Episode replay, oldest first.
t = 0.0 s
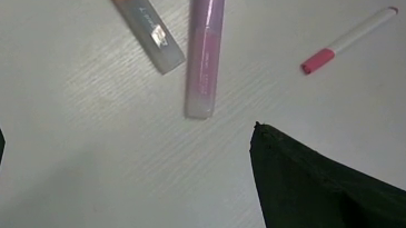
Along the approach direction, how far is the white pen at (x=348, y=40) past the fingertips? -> 219 millimetres
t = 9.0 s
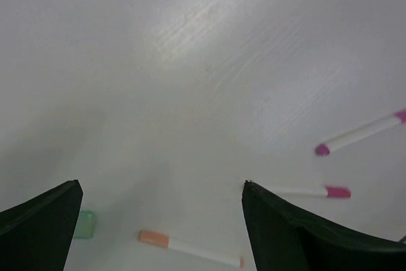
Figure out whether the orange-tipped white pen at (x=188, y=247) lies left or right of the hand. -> right
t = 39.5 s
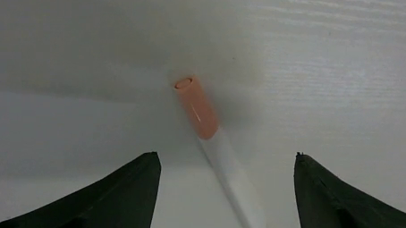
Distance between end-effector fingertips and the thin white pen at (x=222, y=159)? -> 43 millimetres
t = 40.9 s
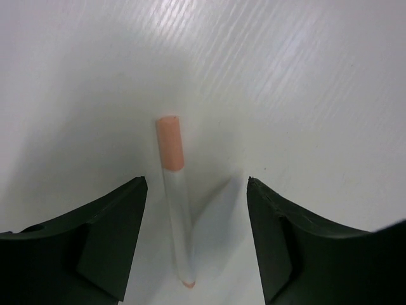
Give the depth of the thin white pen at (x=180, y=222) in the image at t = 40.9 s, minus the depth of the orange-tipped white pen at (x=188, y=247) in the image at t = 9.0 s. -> -144 millimetres
